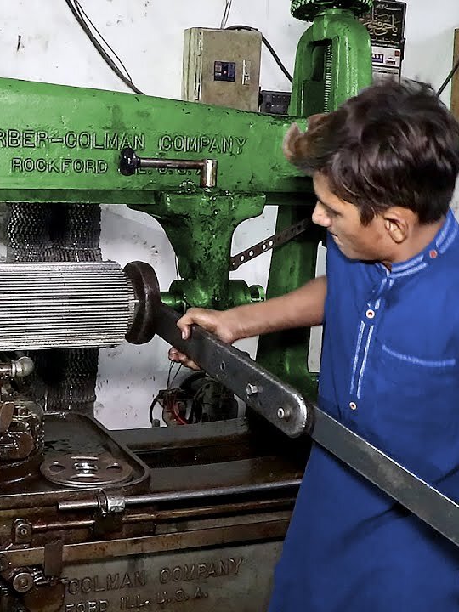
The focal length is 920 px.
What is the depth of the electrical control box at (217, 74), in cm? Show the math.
Edges: (221, 28), (221, 107)
Physical size ≈ 24.5 cm
Size in the image = 107 - 28 = 79 px
Distance from the camera = focal length · physical size / size in the image = 920 · 24.5 / 79 = 285.3 cm
